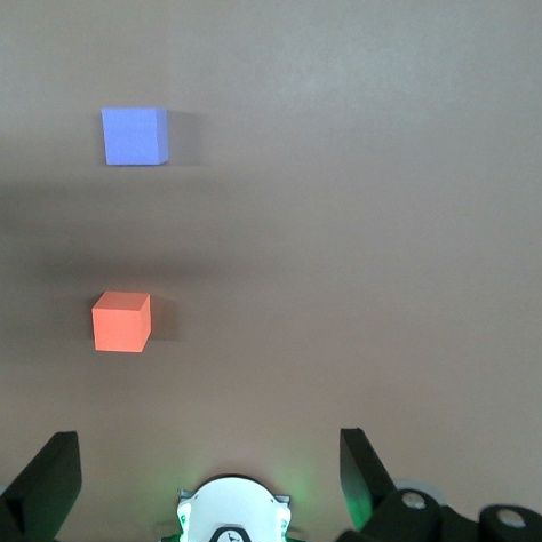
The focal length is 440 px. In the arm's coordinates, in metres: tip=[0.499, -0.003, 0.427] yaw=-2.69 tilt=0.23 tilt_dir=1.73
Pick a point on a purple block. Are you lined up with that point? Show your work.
Purple block: pixel (134, 137)
Spot straight below the gripper: (249, 212)
Gap right in the picture ~ -0.126 m
Gap up in the picture ~ 0.096 m
Picture right, in the arm's axes = (cos(yaw), sin(yaw)) = (cos(-2.69), sin(-2.69)) = (-0.900, -0.436)
Picture up, in the arm's axes = (-sin(yaw), cos(yaw)) = (0.436, -0.900)
Move = gap right * picture right + gap up * picture up = -0.126 * (-0.900, -0.436) + 0.096 * (0.436, -0.900) = (0.155, -0.031) m
Goal = tip + move = (0.499, -0.003) + (0.155, -0.031) = (0.654, -0.034) m
Length of the move = sqrt(0.155**2 + (-0.031)**2) = 0.158 m
Lined up (within 0.02 m)? 0.158 >= 0.02, so no
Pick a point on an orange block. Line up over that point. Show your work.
Orange block: pixel (122, 323)
Spot straight below the gripper: (249, 212)
Gap right in the picture ~ -0.162 m
Gap up in the picture ~ -0.132 m
Picture right, in the arm's axes = (cos(yaw), sin(yaw)) = (cos(-2.69), sin(-2.69)) = (-0.900, -0.436)
Picture up, in the arm's axes = (-sin(yaw), cos(yaw)) = (0.436, -0.900)
Move = gap right * picture right + gap up * picture up = -0.162 * (-0.900, -0.436) + (-0.132) * (0.436, -0.900) = (0.088, 0.189) m
Goal = tip + move = (0.499, -0.003) + (0.088, 0.189) = (0.587, 0.186) m
Length of the move = sqrt(0.088**2 + 0.189**2) = 0.208 m
Lined up already (within 0.02 m)? 0.208 >= 0.02, so no
